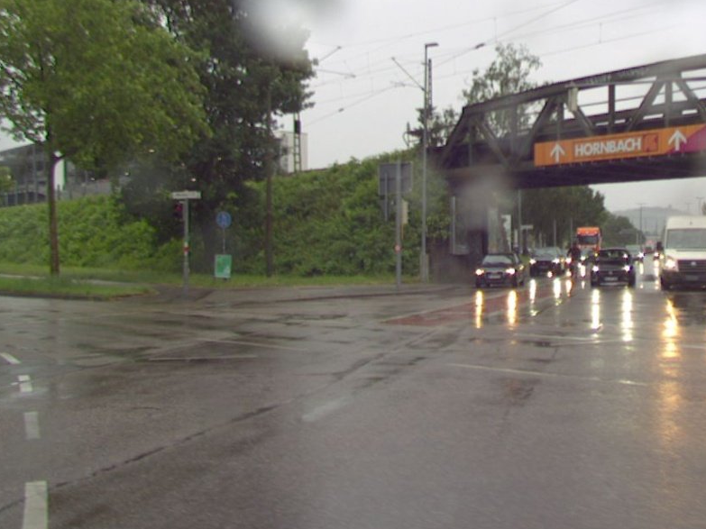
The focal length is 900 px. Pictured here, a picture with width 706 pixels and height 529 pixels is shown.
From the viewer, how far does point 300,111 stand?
43620 millimetres

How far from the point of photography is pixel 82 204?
80.5m

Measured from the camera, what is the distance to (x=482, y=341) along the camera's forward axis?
15.4 meters

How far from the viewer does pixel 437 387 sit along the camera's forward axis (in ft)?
33.3

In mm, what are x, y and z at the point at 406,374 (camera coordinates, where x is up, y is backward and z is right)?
(-1332, -11279, 689)

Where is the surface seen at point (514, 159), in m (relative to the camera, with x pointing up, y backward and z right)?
(4.88, -42.52, 7.79)

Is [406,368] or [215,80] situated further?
[215,80]

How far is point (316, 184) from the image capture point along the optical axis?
5239cm

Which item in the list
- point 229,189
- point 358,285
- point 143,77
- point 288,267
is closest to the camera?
point 358,285

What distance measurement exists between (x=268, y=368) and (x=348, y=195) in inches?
1395

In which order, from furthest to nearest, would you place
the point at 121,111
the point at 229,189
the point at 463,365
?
1. the point at 229,189
2. the point at 121,111
3. the point at 463,365

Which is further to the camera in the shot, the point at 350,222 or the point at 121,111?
the point at 350,222

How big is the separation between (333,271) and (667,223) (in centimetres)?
1455

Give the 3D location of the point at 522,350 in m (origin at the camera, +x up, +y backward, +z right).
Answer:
(-1.29, -13.76, 2.63)

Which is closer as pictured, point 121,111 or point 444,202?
point 121,111

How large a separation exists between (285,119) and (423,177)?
7.46 m

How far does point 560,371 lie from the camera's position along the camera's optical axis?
10967 mm

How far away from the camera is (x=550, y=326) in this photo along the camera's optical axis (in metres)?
18.6

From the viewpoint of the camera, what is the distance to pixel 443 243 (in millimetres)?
41529

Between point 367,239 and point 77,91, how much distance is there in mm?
14506

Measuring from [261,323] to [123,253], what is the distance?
4057cm

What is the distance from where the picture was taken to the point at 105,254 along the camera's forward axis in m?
62.3

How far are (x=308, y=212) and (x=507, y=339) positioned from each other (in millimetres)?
32572
